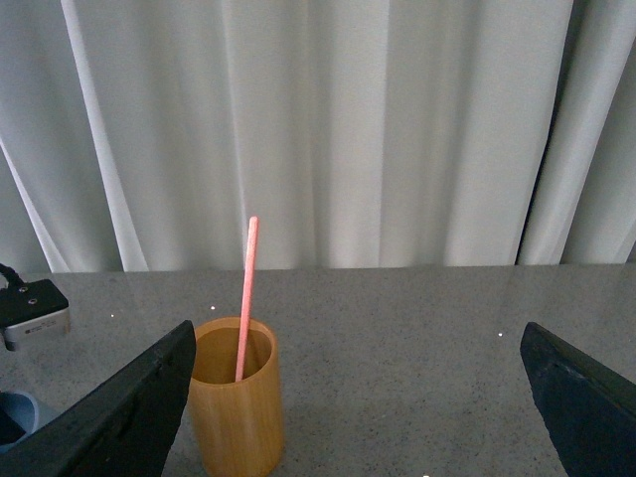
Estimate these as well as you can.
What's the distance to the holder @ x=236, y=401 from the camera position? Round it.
Approximately 29 cm
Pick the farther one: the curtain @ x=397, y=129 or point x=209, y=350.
The curtain @ x=397, y=129
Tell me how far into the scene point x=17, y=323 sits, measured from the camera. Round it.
Approximately 30 cm
